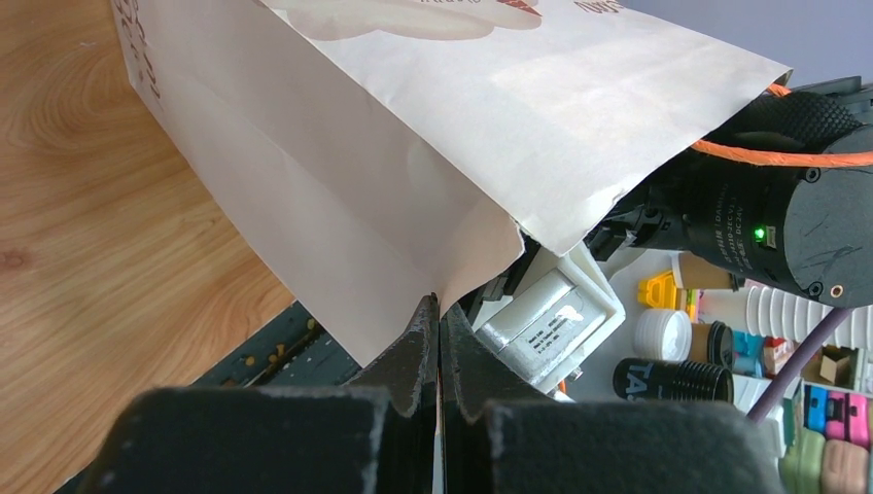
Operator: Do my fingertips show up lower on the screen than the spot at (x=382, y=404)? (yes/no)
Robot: no
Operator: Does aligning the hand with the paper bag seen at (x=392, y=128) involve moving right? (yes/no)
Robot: no
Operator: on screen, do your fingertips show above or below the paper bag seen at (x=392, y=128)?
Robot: below
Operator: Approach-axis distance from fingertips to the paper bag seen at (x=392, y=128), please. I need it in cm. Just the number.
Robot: 2.4
